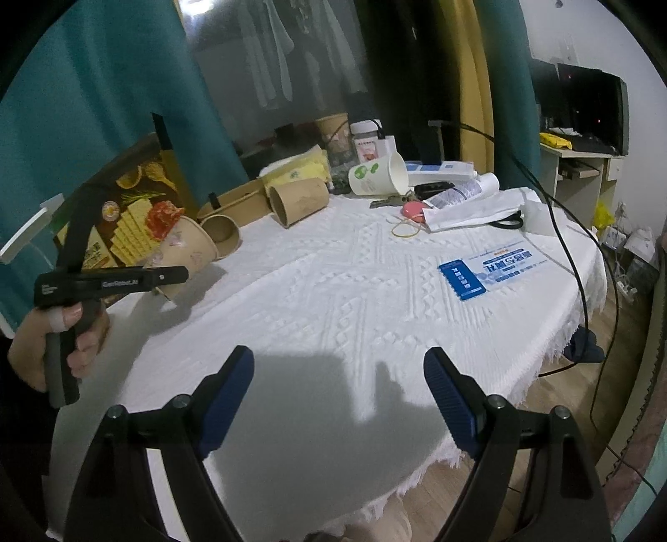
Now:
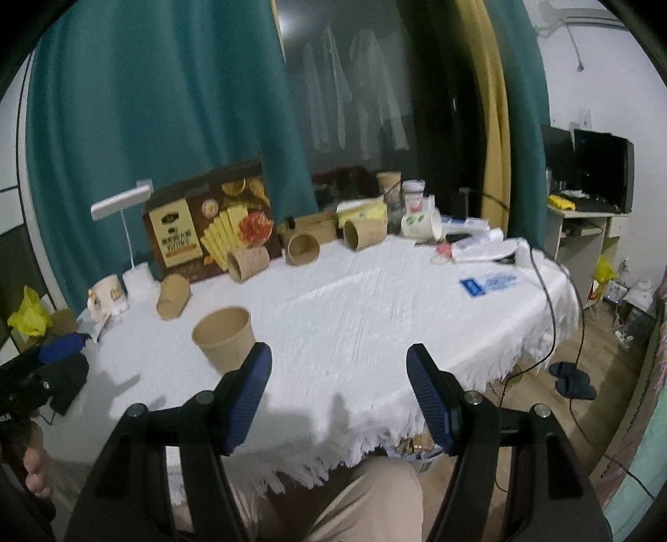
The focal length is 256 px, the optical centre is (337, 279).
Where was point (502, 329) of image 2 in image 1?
[517, 371]
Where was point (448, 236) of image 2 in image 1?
[418, 188]
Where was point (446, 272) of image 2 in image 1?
[416, 252]
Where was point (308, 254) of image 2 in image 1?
[229, 242]
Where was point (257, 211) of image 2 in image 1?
[162, 199]
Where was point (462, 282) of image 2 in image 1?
[442, 270]
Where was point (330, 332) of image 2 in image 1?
hidden
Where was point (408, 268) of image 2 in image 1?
[356, 250]
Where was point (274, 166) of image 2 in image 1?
[183, 138]
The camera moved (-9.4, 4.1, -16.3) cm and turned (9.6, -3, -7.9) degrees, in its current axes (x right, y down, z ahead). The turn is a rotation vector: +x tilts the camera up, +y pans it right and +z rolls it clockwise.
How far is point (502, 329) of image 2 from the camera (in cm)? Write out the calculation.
In image 1: (517, 371)
Lens distortion: too large to triangulate
Depth by eye ~ 28.5 cm
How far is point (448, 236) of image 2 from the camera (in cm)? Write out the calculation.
In image 1: (418, 188)
Lens distortion: too large to triangulate
Depth by eye ~ 54.2 cm
